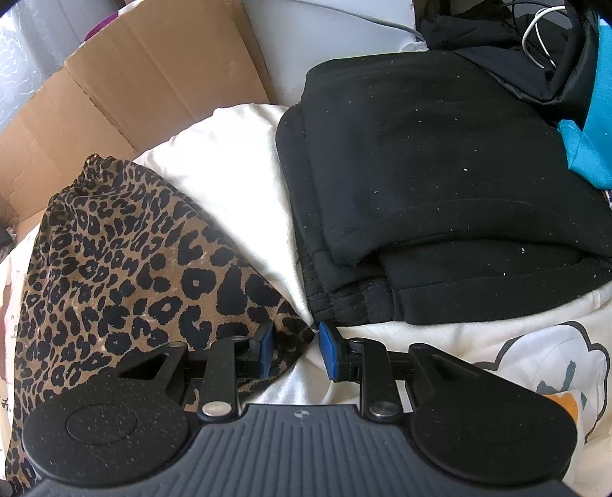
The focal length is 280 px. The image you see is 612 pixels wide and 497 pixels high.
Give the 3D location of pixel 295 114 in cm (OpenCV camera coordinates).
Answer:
(-0.7, -13.3, 24.3)

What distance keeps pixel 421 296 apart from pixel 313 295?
0.060 metres

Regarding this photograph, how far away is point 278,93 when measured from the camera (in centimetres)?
31.1

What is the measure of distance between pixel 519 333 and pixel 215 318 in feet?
0.576

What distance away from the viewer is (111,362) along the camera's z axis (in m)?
0.164

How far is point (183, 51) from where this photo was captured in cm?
22.7

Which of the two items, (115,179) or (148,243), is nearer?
(148,243)

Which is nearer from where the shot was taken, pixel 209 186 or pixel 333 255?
pixel 333 255

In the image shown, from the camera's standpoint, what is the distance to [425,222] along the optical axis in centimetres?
13.5

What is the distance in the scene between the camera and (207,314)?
0.168 m

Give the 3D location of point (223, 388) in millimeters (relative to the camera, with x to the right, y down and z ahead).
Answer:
(-20, 34, 62)

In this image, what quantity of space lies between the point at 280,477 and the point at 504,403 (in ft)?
0.179

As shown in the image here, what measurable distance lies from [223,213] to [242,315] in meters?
0.089

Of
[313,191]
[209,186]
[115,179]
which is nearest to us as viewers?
[313,191]

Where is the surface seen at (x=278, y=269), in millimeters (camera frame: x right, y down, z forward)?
(-15, 9, 172)

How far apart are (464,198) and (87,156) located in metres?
0.500

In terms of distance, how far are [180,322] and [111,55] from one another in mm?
309

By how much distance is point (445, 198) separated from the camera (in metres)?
0.144

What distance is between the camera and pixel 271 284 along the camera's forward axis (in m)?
0.169

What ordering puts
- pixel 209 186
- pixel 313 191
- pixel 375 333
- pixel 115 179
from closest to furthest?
pixel 375 333 → pixel 313 191 → pixel 209 186 → pixel 115 179

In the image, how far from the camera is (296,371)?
0.140 meters

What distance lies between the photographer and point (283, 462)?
42 millimetres

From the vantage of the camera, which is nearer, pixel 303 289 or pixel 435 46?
pixel 303 289
